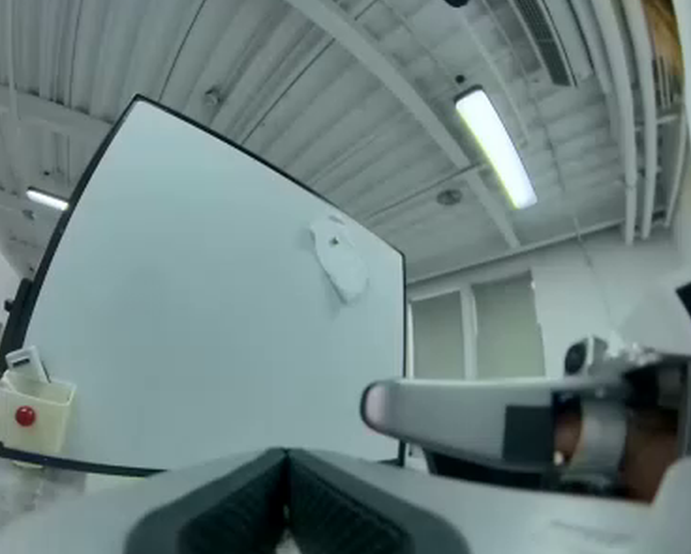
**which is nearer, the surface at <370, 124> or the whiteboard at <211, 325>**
the whiteboard at <211, 325>

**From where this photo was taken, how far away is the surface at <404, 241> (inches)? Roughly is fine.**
approx. 126in

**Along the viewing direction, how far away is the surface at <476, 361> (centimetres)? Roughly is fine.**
approx. 298cm

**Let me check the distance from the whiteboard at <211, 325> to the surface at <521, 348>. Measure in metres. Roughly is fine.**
approx. 3.22m

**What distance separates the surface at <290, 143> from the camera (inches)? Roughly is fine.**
approx. 79in

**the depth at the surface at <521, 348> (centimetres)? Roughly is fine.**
approx. 284cm

